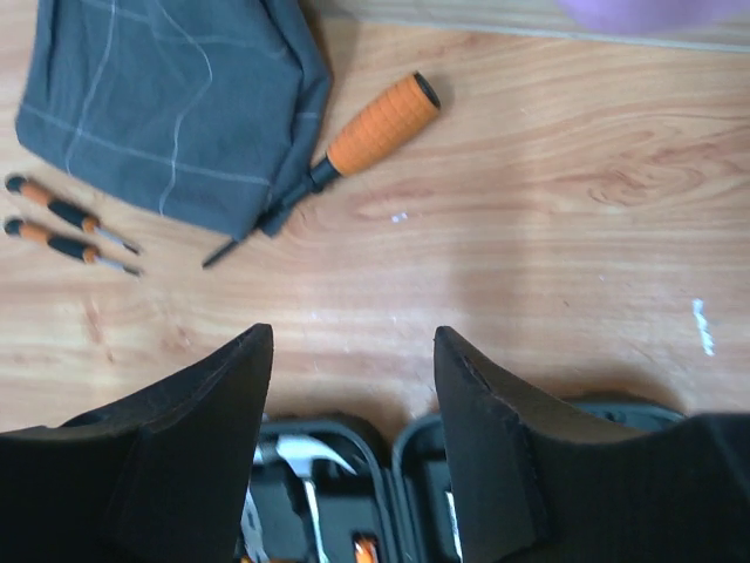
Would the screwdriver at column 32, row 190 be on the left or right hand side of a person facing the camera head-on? Right.
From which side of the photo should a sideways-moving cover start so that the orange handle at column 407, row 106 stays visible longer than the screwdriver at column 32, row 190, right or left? Left.
